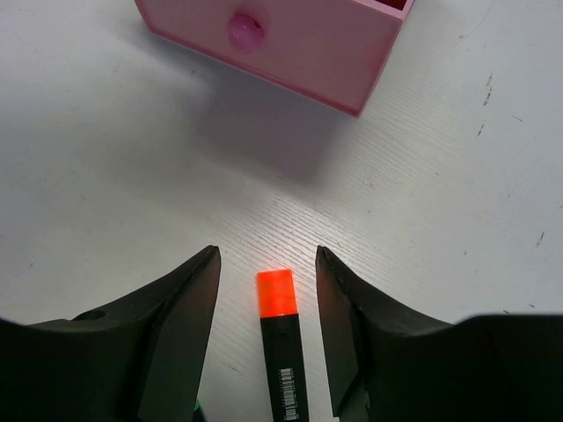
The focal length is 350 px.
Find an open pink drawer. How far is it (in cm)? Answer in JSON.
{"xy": [273, 44], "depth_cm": 18.5}
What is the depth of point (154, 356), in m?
0.07
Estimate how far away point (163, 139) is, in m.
0.29
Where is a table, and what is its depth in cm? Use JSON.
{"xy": [458, 176], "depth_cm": 28.9}
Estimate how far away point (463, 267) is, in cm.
26.8
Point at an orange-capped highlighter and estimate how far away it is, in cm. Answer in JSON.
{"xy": [283, 352], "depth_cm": 23.4}
